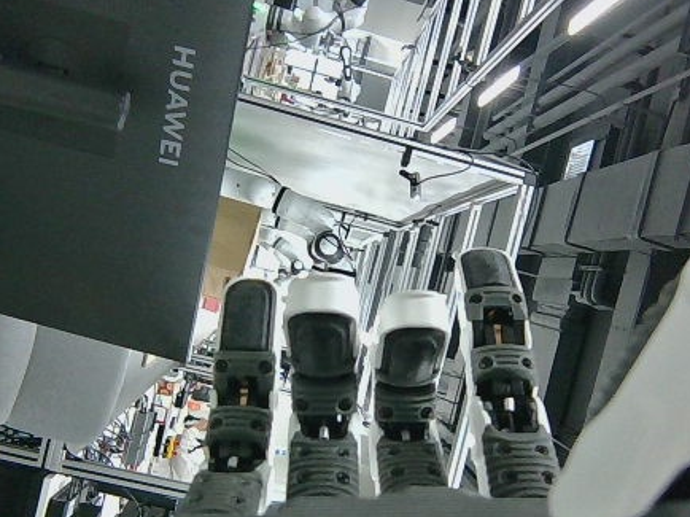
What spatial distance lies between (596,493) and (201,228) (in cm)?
64.7

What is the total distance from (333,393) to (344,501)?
0.082 m

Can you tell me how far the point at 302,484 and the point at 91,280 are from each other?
0.611 meters

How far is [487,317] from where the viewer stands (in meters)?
0.206

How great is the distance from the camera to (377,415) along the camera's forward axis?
0.214 m

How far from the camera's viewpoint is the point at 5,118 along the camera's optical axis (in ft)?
2.249

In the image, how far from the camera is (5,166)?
70.4 centimetres

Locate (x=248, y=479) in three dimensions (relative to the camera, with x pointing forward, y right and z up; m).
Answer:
(0.168, -0.022, -0.051)

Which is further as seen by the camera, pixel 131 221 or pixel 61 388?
pixel 61 388

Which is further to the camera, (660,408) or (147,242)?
(147,242)

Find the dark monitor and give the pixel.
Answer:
(38, 121)

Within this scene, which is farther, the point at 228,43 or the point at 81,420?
the point at 81,420

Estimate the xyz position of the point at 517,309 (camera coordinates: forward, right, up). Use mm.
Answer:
(208, 49, -14)

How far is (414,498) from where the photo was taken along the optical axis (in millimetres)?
123

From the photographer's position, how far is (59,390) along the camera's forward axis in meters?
2.001

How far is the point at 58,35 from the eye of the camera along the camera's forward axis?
2.160ft

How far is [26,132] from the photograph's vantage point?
0.689 m
